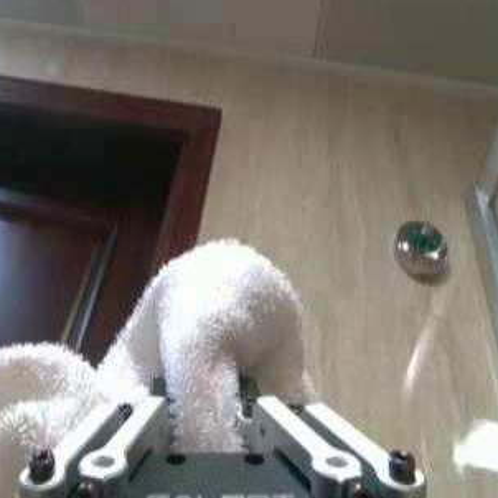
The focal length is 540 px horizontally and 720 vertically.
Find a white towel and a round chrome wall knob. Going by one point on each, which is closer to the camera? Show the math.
White towel: pixel (215, 319), depth ≈ 20.7 cm
Round chrome wall knob: pixel (421, 248), depth ≈ 96.9 cm
Depths: 20.7 < 96.9
Answer: white towel
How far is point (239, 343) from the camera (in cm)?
20.9
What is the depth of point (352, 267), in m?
0.968
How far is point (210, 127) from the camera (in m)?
1.182
